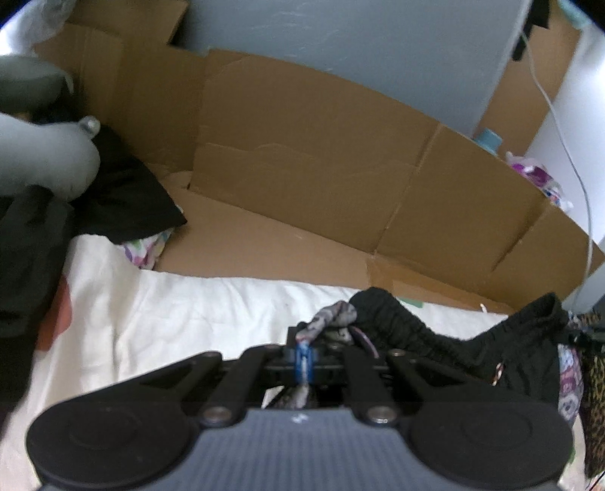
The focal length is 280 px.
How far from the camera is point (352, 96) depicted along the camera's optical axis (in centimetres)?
28.9

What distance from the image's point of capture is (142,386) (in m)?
0.066

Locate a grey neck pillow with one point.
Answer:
[42, 151]

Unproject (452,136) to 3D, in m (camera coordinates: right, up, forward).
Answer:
(0.198, 0.165, 0.298)

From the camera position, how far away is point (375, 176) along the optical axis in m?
0.353

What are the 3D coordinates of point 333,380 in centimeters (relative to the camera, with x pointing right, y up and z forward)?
(1.2, -4.1, 9.5)

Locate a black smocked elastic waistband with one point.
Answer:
(430, 340)

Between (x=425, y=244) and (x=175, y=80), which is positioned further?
(x=425, y=244)

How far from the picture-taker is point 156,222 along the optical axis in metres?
0.284

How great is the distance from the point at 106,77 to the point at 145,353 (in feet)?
1.163

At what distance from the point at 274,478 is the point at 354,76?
383 mm

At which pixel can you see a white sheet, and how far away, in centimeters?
(170, 314), 22.4 centimeters

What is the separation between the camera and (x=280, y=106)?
0.306 meters

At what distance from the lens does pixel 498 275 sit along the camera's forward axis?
0.425 m

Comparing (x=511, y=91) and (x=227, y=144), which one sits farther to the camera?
(x=511, y=91)

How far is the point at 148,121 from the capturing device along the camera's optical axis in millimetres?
315

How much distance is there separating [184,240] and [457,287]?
0.444 meters

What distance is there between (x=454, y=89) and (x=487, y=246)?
254 millimetres

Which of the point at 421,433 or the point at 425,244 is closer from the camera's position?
the point at 421,433

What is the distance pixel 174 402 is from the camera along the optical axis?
61 mm
